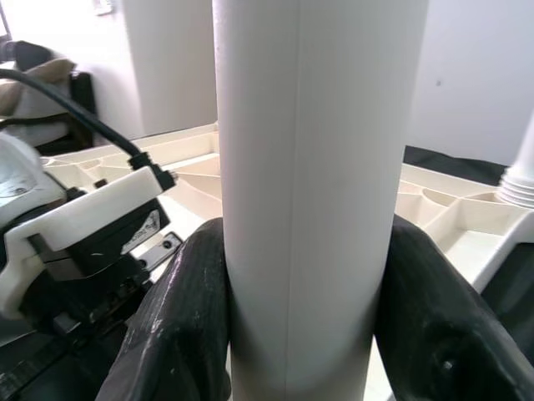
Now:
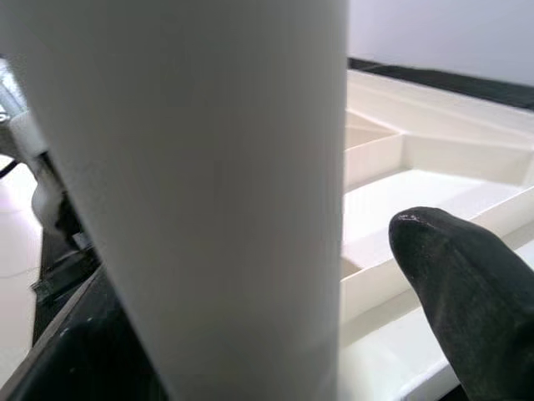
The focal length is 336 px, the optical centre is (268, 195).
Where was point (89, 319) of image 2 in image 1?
on the gripper
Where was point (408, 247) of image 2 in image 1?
on the gripper
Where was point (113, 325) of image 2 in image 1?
on the gripper
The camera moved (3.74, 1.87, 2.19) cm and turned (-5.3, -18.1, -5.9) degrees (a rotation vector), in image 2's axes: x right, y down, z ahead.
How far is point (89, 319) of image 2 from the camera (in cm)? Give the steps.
In image 1: it moves with the camera, so can't triangulate
Depth ≈ 5.8 cm
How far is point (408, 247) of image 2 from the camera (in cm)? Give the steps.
In image 1: it moves with the camera, so can't triangulate
Depth ≈ 8.5 cm
